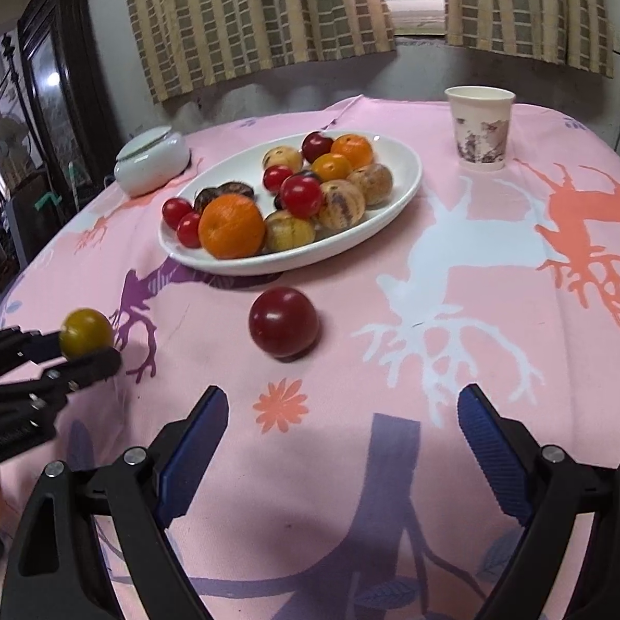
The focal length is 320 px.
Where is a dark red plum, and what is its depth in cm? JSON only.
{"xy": [284, 321], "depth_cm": 16.7}
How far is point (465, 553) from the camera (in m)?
0.097
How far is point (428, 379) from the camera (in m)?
0.158
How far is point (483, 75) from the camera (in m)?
0.697
